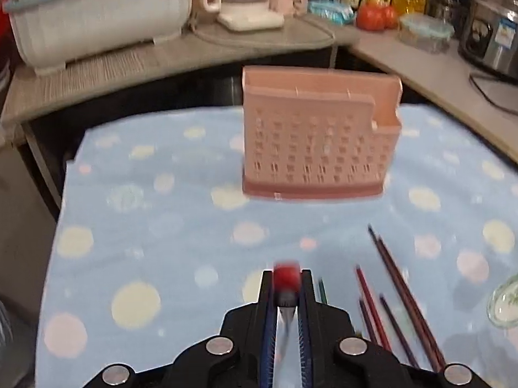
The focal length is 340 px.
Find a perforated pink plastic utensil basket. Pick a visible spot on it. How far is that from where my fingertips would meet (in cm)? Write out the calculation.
Where the fingertips would meet: pixel (285, 280), depth ≈ 13.1 cm
Perforated pink plastic utensil basket: pixel (320, 133), depth ≈ 36.8 cm
Ahead = object depth - fingertip depth = 36.8 - 13.1 = 23.7 cm
Right of the fingertips ≈ 3.8 cm
Down from the fingertips ≈ -9.9 cm
Distance = √(ahead² + right² + down²) = √(23.7² + 3.8² + (-9.9)²) = 26.0 cm
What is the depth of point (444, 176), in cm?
48.8
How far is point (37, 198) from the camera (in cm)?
61.1
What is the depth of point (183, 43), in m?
0.655
